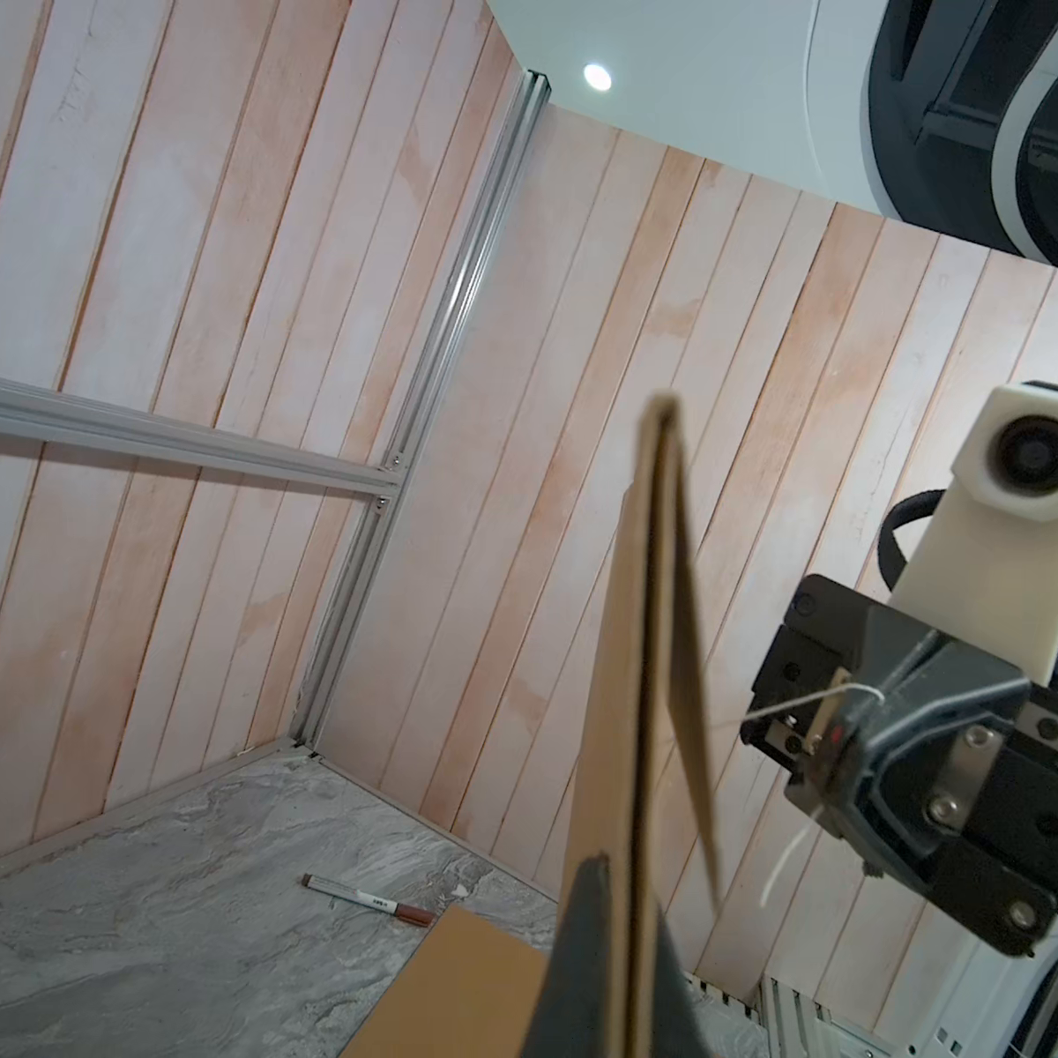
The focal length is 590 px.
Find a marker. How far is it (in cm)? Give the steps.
Position in the image: (406, 912)
Edge pixels: (301, 880), (432, 921)
Apparent size = √((432 - 301)² + (921 - 880)²) = 137 px
Real size ≈ 13.9 cm
Depth = focal length · real size / apparent size = 590 · 13.9 / 137 = 59.9 cm
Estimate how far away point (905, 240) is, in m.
0.770
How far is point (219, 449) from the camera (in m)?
0.579
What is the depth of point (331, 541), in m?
0.815
